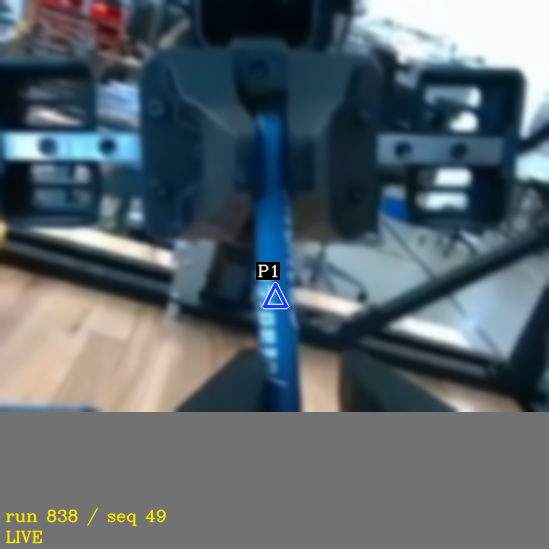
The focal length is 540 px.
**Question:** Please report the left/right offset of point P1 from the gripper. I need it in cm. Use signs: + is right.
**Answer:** -0.7

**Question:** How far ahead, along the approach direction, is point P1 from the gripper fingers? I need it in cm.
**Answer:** 0.9

